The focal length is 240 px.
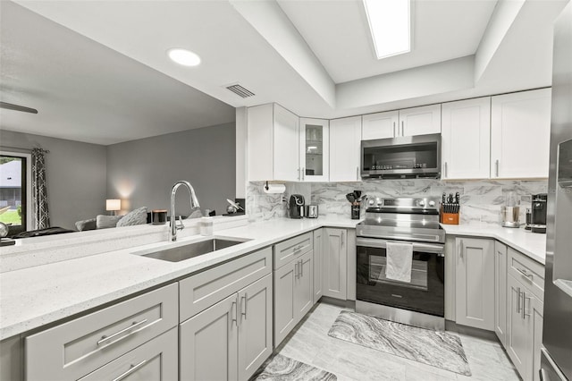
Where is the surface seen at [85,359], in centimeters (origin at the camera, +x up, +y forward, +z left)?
(-53, 76, 63)

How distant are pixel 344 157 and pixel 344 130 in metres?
0.35

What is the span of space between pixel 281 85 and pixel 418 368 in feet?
7.89

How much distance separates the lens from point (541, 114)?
2.13m

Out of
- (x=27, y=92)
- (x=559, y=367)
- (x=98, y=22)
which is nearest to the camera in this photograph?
(x=559, y=367)

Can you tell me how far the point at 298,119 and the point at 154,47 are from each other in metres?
1.80

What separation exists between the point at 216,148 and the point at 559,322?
3211mm

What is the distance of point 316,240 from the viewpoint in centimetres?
252

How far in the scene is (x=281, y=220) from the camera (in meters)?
2.93

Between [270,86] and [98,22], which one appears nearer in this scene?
[98,22]

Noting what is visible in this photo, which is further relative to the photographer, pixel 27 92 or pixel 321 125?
pixel 321 125

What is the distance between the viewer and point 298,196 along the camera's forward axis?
3.11m

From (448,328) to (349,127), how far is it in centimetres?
228

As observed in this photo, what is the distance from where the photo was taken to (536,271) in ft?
4.43

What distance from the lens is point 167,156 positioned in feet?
10.2

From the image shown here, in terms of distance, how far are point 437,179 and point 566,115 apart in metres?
2.02

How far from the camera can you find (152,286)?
97 cm

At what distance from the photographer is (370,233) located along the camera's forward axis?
242cm

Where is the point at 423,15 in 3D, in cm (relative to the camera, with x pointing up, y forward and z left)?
(123, 170, -96)

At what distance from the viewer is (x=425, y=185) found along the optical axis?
9.30 feet

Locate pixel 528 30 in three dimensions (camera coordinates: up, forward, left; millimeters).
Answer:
(906, 1375, -1378)

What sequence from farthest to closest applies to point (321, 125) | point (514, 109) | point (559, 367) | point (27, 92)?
point (321, 125) → point (514, 109) → point (27, 92) → point (559, 367)

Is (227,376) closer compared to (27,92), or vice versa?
(227,376)
